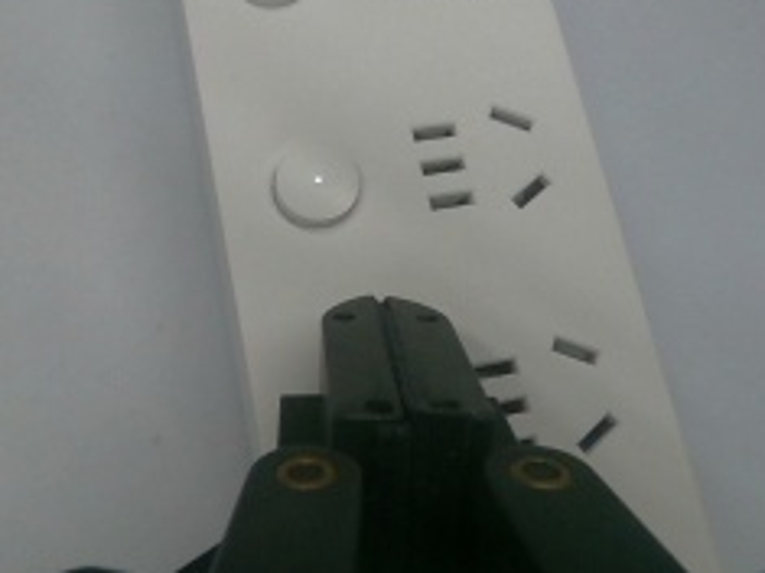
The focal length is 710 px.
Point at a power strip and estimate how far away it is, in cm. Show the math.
Position in the image: (411, 180)
Opposite edges: (233, 288), (615, 225)
Size in the image = sqrt((615 - 233)^2 + (288 - 225)^2) = 387 px
Real size: about 6.4 cm
Depth = focal length * real size / size in the image = 710 * 6.4 / 387 = 11.7 cm
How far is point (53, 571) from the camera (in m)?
0.128
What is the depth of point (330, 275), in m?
0.112
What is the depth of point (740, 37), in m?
0.171
